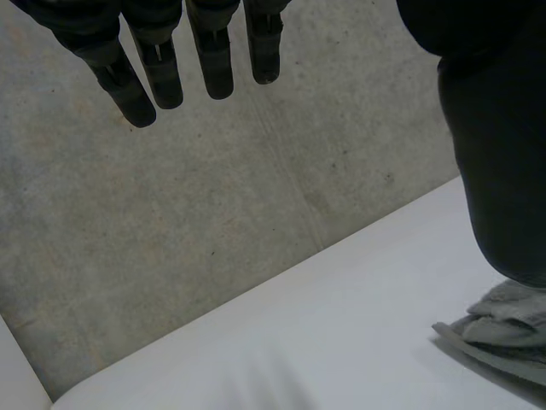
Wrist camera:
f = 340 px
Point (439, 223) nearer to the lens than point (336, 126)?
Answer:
Yep
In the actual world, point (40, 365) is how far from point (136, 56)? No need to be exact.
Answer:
Approx. 22 inches
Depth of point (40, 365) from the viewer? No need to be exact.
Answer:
Approx. 23 inches
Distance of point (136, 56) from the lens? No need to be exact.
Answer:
Approx. 24 inches
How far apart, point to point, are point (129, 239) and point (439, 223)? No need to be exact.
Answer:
Approx. 22 inches
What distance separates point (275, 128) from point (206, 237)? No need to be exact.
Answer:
Approx. 10 inches
